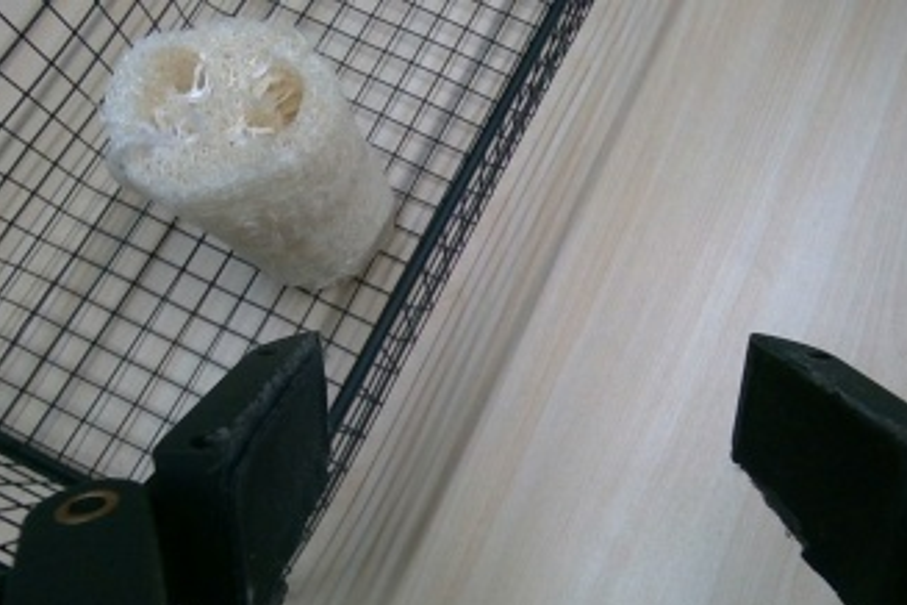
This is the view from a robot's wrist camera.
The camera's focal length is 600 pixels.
How wide does the hand have to open to take the loofah at x=251, y=145 in m? Round it.
approx. 0.06 m
